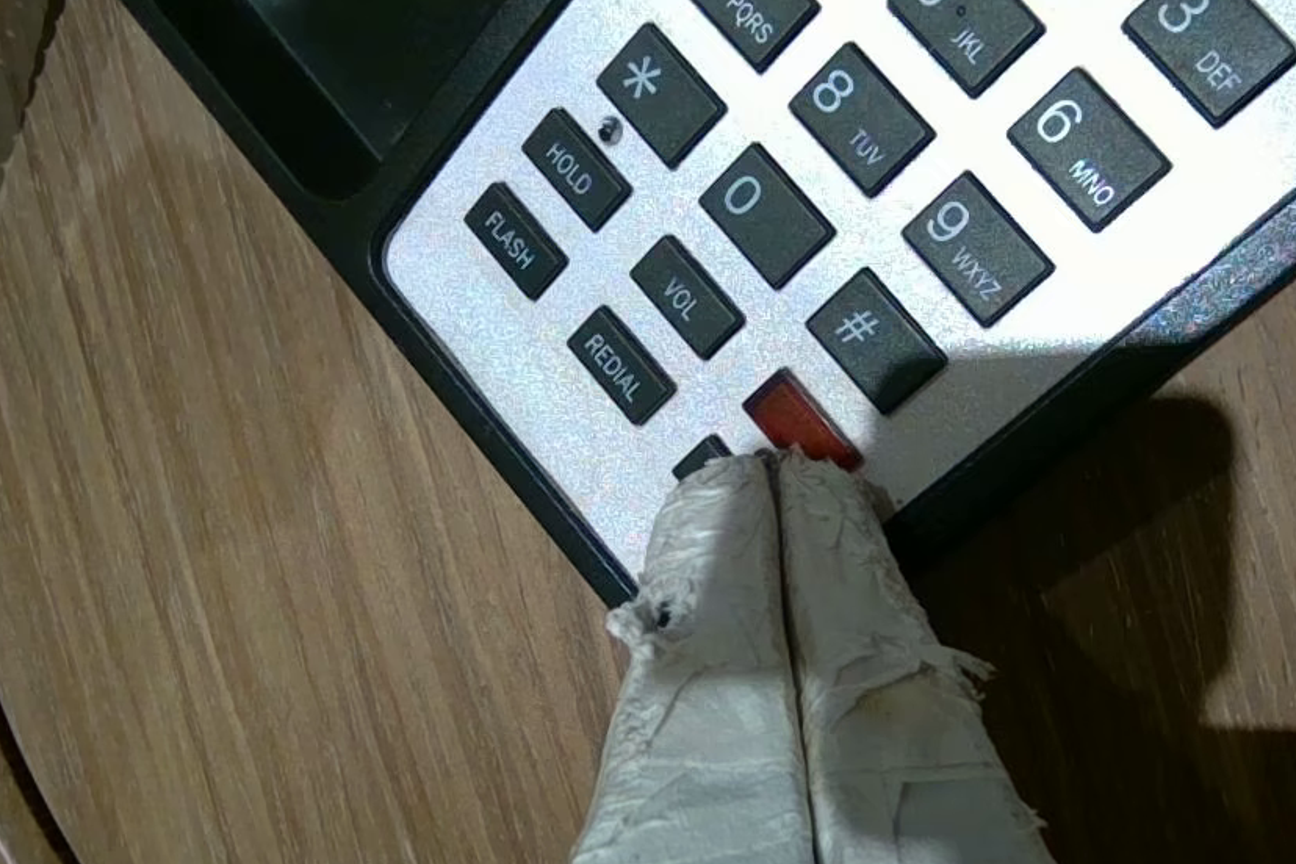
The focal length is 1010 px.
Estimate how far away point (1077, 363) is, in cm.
11.5
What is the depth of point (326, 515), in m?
0.187
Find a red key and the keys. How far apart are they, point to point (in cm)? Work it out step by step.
Red key: pixel (800, 421), depth ≈ 12.7 cm
Keys: pixel (860, 116), depth ≈ 11.7 cm
Gap in the image plane ≈ 3.5 cm
Depth gap = 12.7 − 11.7 = 1.0 cm
Distance = √(gap in the image plane² + depth gap²) = √(3.5² + 1.0²) = 3.6 cm
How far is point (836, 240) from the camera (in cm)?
12.2
